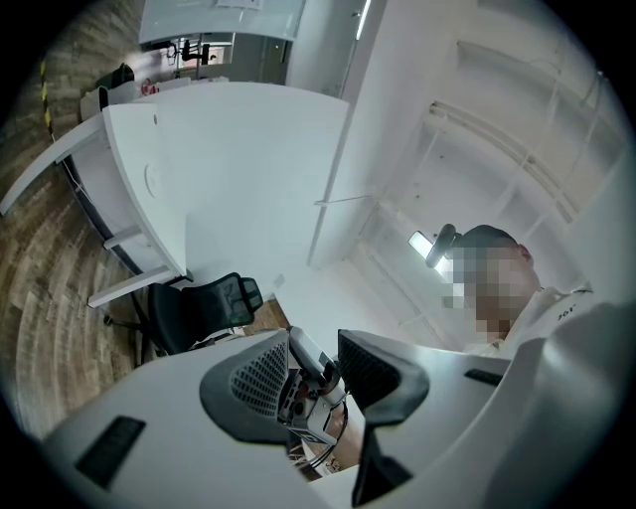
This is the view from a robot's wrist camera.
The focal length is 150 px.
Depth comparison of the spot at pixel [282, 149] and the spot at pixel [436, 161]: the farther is the spot at pixel [436, 161].
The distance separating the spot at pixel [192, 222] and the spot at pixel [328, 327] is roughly 2.20 m.
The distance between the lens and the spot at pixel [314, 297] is 2.45 m.
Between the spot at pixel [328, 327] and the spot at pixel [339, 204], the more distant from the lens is the spot at pixel [328, 327].
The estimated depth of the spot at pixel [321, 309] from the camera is 2.35 m.
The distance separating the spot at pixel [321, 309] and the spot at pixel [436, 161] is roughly 2.77 m.
